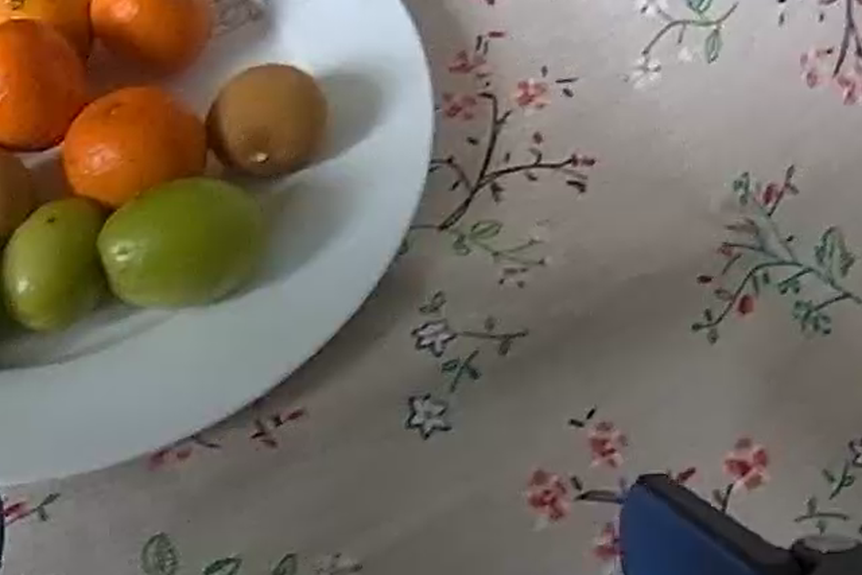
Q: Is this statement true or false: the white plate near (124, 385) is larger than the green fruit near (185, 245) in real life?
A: true
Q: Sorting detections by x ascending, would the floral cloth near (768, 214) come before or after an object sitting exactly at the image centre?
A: after
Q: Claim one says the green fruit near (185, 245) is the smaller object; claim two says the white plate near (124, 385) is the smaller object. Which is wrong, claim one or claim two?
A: claim two
